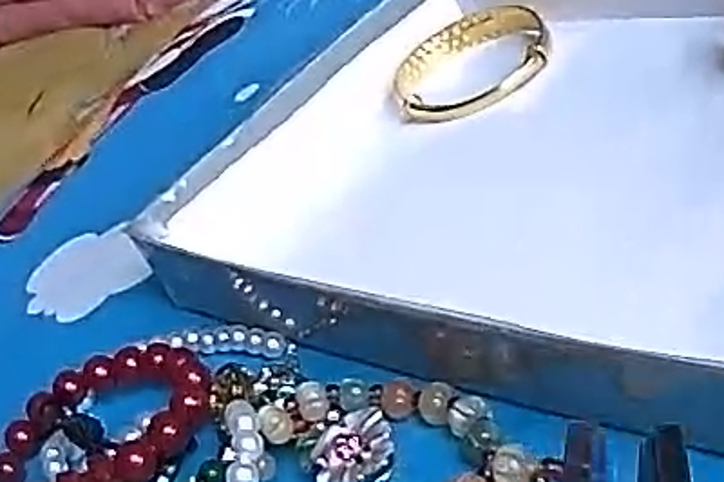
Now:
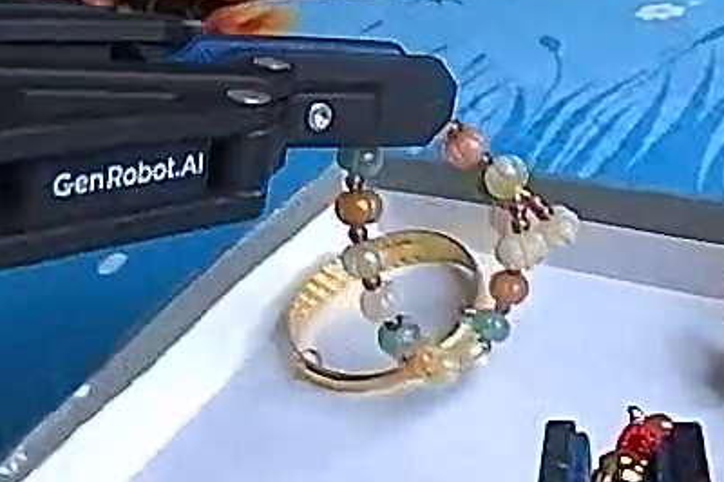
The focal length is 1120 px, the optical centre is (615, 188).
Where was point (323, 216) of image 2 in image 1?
[421, 7]
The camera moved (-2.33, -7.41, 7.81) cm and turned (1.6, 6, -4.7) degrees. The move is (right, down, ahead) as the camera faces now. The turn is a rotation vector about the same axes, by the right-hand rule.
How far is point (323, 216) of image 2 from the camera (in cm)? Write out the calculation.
Match in image 1: (421, 7)
Lens distortion: too large to triangulate
Estimated depth ≈ 33.9 cm
